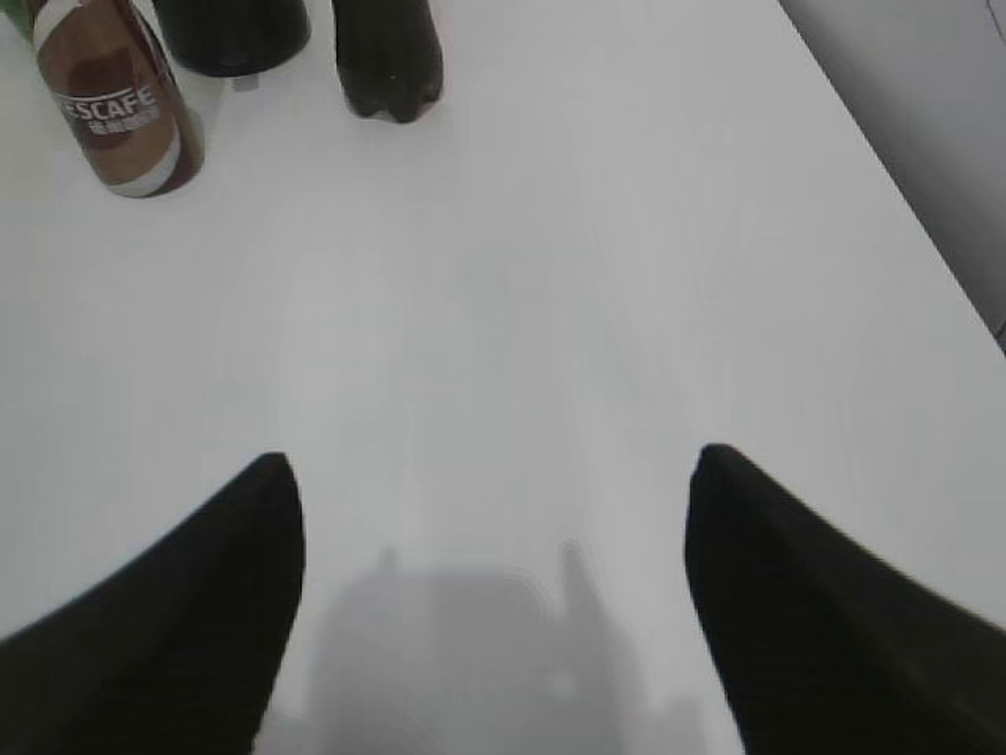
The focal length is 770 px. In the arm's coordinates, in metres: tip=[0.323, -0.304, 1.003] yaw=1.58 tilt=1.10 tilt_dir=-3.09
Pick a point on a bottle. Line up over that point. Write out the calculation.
Bottle: pixel (102, 63)
Where the gripper would land: (529, 728)
Error right in the image ≈ -0.165 m
Error up in the image ≈ 0.240 m
Image right, in the arm's axes = (cos(yaw), sin(yaw)) = (cos(1.58), sin(1.58)) = (-0.009, 1.000)
Image up, in the arm's axes = (-sin(yaw), cos(yaw)) = (-1.000, -0.009)
Move = error right × image right + error up × image up = -0.165 × (-0.009, 1.000) + 0.240 × (-1.000, -0.009) = (-0.239, -0.167) m
Goal = tip + move = (0.323, -0.304) + (-0.239, -0.167) = (0.084, -0.471) m
Distance to move = √((-0.239)² + (-0.167)²) = 0.292 m
Already lined up (within 0.02 m)? 0.292 ≥ 0.02, so no
